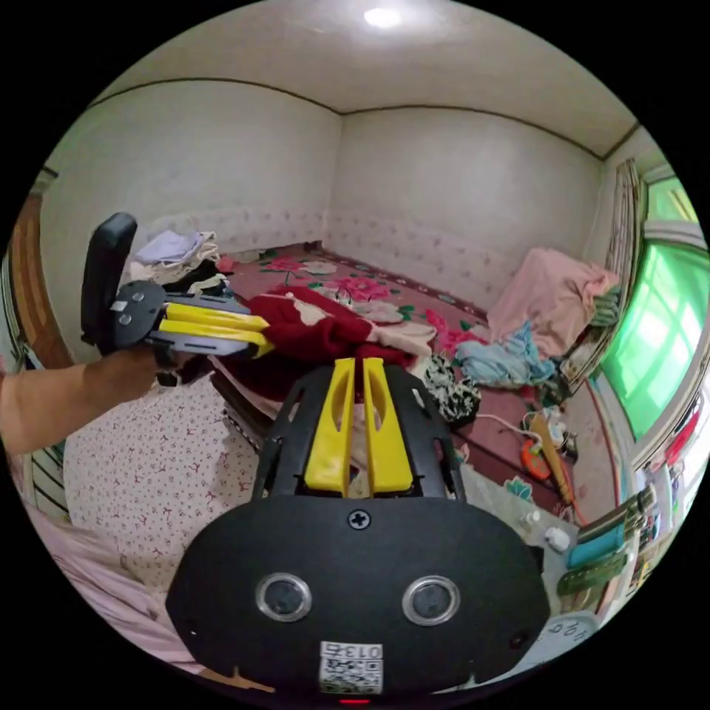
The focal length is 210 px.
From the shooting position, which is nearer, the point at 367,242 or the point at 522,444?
the point at 522,444

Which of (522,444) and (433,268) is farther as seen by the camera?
(433,268)

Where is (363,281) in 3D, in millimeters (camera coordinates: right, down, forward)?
(65, -727, 1835)

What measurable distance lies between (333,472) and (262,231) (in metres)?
2.490

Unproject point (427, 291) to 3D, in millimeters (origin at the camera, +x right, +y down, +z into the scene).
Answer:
(700, -674, 1892)

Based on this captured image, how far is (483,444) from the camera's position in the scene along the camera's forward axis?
2.304ft

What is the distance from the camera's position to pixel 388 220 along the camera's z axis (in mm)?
1927

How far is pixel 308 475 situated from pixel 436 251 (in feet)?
7.346

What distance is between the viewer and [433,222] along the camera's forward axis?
1.694m

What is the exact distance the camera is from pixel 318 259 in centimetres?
219.4

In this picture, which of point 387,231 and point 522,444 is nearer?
point 522,444

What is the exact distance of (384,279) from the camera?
6.376ft

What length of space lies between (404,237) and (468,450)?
206.5 cm

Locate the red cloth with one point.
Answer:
(318, 333)

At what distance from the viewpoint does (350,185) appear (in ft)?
6.339

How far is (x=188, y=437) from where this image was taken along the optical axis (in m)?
0.482

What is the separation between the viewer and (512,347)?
1.038m

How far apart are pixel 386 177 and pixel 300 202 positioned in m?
1.012
